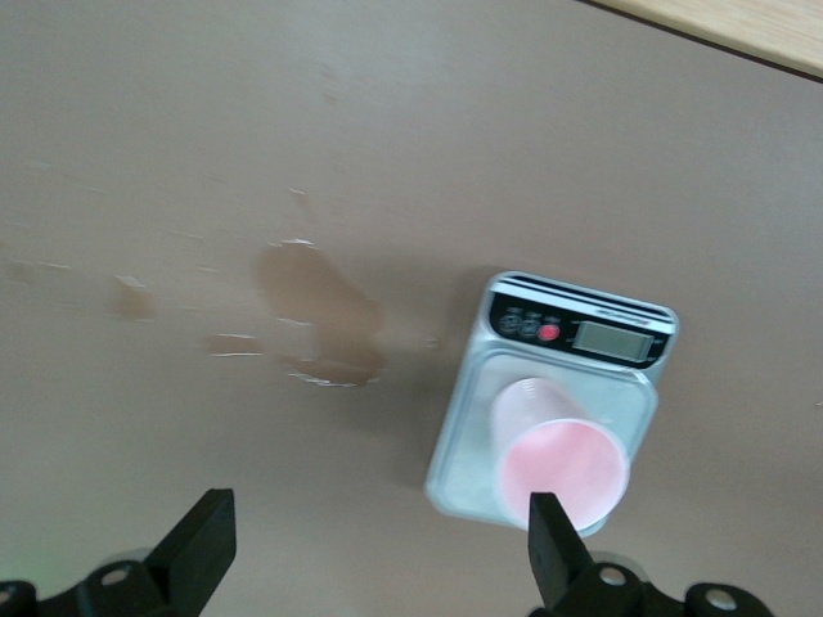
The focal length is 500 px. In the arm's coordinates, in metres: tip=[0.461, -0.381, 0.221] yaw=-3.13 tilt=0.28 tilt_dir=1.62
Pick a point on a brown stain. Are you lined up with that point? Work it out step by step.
Brown stain: pixel (135, 302)
Going straight down, the gripper lands at: (396, 290)
Error right in the picture ≈ -0.197 m
Error up in the picture ≈ -0.004 m
Picture right, in the arm's axes = (cos(yaw), sin(yaw)) = (cos(-3.13), sin(-3.13)) = (-1.000, -0.012)
Picture up, in the arm's axes = (-sin(yaw), cos(yaw)) = (0.012, -1.000)
Move = error right × picture right + error up × picture up = -0.197 × (-1.000, -0.012) + (-0.004) × (0.012, -1.000) = (0.197, 0.006) m
New position = tip + move = (0.461, -0.381) + (0.197, 0.006) = (0.658, -0.375) m
Distance to move = √(0.197² + 0.006²) = 0.197 m
Lined up (within 0.02 m)? 0.197 ≥ 0.02, so no
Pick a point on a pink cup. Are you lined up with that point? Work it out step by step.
Pink cup: pixel (581, 469)
Going straight down, the gripper lands at: (396, 290)
Error right in the picture ≈ 0.112 m
Error up in the picture ≈ -0.084 m
Picture right, in the arm's axes = (cos(yaw), sin(yaw)) = (cos(-3.13), sin(-3.13)) = (-1.000, -0.012)
Picture up, in the arm's axes = (-sin(yaw), cos(yaw)) = (0.012, -1.000)
Move = error right × picture right + error up × picture up = 0.112 × (-1.000, -0.012) + (-0.084) × (0.012, -1.000) = (-0.113, 0.083) m
New position = tip + move = (0.461, -0.381) + (-0.113, 0.083) = (0.348, -0.298) m
Distance to move = √((-0.113)² + 0.083²) = 0.140 m
Lined up (within 0.02 m)? 0.140 ≥ 0.02, so no
